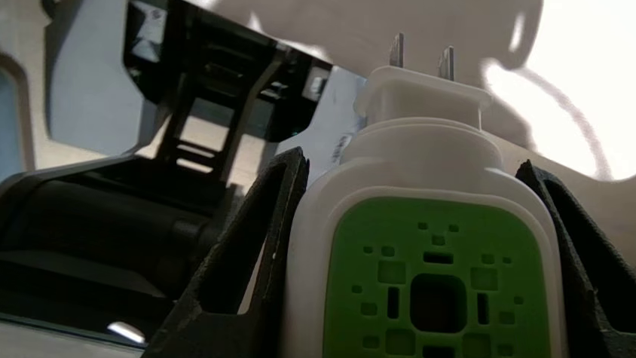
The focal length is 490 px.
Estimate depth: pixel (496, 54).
234 mm

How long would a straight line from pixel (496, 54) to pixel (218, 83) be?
670 mm

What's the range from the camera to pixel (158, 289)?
364 mm

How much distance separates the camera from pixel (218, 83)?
847 mm

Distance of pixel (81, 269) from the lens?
337 mm

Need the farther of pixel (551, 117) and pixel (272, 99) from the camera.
pixel (272, 99)

